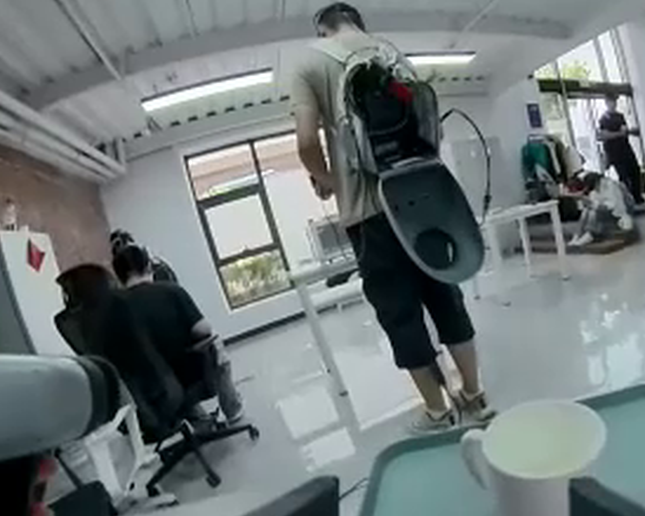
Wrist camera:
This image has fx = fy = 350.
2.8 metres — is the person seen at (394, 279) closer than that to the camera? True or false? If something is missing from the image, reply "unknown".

True.

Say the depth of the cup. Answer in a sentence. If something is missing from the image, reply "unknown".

The cup sits 0.14 metres from the camera.

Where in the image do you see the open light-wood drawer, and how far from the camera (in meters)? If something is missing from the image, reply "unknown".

unknown

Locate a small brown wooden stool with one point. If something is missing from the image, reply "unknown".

unknown

